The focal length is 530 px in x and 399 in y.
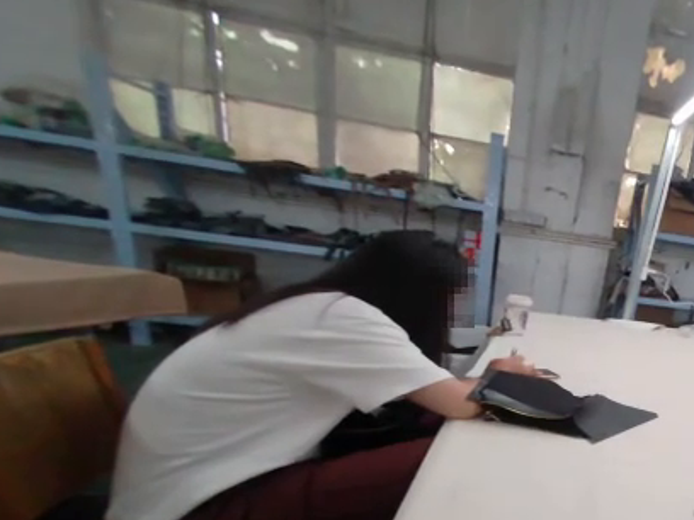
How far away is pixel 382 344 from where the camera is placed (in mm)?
1009

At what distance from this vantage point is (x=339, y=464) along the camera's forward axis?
945 millimetres

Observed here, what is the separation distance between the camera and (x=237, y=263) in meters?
5.701

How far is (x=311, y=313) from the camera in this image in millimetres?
1020

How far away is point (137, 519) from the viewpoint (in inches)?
39.56

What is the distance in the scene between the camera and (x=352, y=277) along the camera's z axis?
1.199 meters

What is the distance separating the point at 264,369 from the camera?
1.008m

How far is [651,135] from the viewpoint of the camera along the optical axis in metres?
3.723

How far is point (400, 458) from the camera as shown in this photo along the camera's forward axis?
36.96 inches
